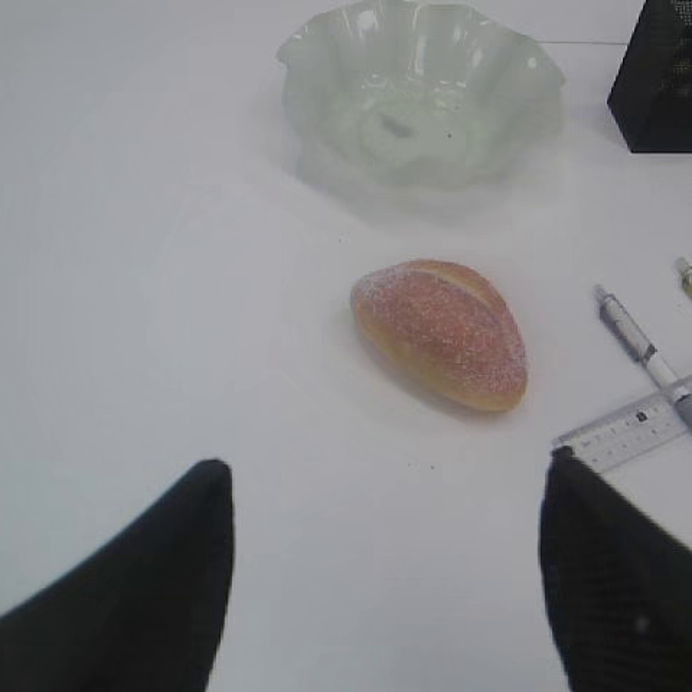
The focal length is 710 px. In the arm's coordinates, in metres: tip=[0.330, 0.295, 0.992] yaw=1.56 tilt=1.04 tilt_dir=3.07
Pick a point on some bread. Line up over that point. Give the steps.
Bread: at (441, 329)
Going straight down, the gripper lands: below the image
Offset right in the image ≈ 0.051 m
Offset up in the image ≈ 0.178 m
Image right, in the arm's axes = (cos(yaw), sin(yaw)) = (cos(1.56), sin(1.56)) = (0.011, 1.000)
Image up, in the arm's axes = (-sin(yaw), cos(yaw)) = (-1.000, 0.011)
Move = offset right × image right + offset up × image up = 0.051 × (0.011, 1.000) + 0.178 × (-1.000, 0.011) = (-0.177, 0.053) m
New position = tip + move = (0.330, 0.295) + (-0.177, 0.053) = (0.153, 0.348) m
Distance to move = √((-0.177)² + 0.053²) = 0.185 m
Lined up before moving (within 0.02 m)? 0.185 ≥ 0.02, so no
